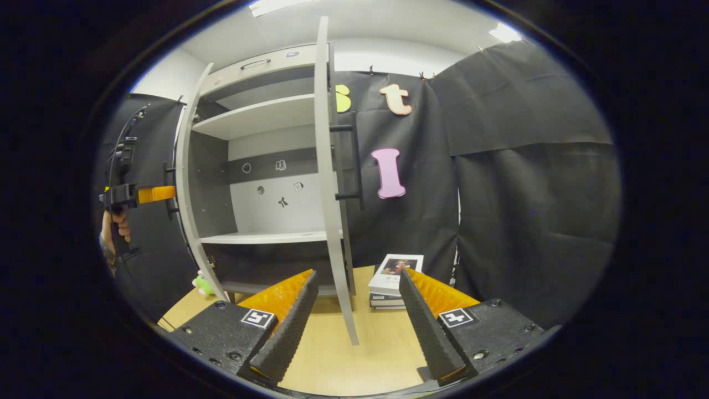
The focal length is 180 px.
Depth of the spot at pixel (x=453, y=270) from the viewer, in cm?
That's 115.0 centimeters.
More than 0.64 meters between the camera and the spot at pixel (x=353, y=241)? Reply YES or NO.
YES
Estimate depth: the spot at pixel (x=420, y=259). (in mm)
Approximately 683 millimeters.
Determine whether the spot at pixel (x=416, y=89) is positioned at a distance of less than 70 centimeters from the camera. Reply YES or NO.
NO
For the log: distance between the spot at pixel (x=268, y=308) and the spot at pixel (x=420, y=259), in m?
Best guess: 0.712 meters.
